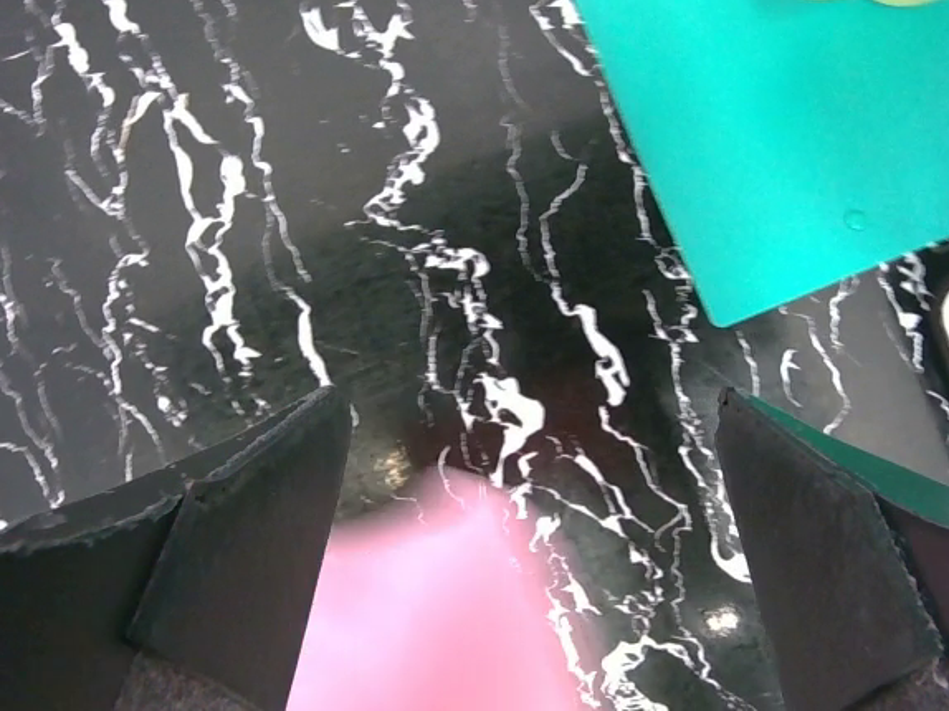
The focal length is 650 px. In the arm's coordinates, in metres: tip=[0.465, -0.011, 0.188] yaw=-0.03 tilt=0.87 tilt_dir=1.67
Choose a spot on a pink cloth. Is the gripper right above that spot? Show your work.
Pink cloth: at (427, 620)
Where the gripper would land: (584, 358)
Error right in the picture ≈ -0.084 m
Error up in the picture ≈ -0.140 m
Picture right, in the arm's axes = (cos(yaw), sin(yaw)) = (cos(-0.03), sin(-0.03)) = (1.000, -0.030)
Picture up, in the arm's axes = (-sin(yaw), cos(yaw)) = (0.030, 1.000)
Move = error right × picture right + error up × picture up = -0.084 × (1.000, -0.030) + (-0.140) × (0.030, 1.000) = (-0.088, -0.137) m
New position = tip + move = (0.465, -0.011) + (-0.088, -0.137) = (0.377, -0.148) m
Distance to move = √((-0.088)² + (-0.137)²) = 0.163 m
Lined up (within 0.02 m)? 0.163 ≥ 0.02, so no
